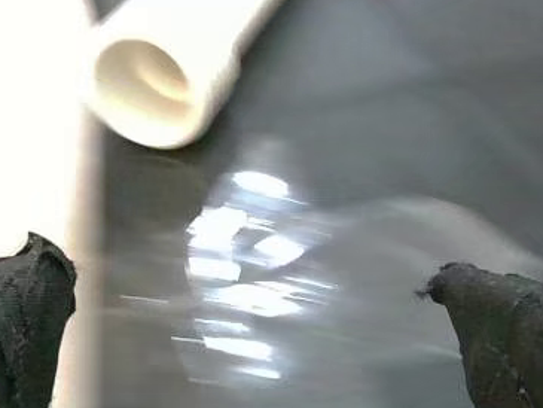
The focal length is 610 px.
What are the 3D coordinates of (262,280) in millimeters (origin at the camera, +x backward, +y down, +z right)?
(-208, 26, -3)

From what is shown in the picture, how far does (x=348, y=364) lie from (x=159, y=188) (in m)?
0.112

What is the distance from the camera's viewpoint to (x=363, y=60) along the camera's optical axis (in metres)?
0.313

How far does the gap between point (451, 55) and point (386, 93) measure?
0.151ft

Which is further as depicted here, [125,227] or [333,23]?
[333,23]

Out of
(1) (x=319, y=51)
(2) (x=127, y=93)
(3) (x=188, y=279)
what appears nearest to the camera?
(3) (x=188, y=279)

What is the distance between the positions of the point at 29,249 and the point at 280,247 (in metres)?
0.132

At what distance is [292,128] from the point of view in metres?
0.273

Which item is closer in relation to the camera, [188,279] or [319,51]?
[188,279]

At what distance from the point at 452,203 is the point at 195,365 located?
112 mm

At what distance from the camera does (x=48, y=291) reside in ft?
0.290

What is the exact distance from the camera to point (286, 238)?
0.728ft

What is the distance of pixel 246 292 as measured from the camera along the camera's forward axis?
0.672 ft

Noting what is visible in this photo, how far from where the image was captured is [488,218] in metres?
0.221

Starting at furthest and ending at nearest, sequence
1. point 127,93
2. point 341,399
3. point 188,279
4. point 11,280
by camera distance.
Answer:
point 127,93, point 188,279, point 341,399, point 11,280

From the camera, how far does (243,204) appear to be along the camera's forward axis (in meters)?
0.238

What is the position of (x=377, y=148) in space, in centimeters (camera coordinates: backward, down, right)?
(-25.8, -2.3, 4.4)

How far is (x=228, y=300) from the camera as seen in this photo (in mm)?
203

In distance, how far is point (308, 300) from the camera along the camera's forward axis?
0.658 feet

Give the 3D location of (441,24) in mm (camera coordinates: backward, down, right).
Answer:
(-333, -97, 91)

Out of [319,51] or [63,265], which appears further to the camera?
[319,51]

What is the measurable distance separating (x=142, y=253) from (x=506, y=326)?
160 mm
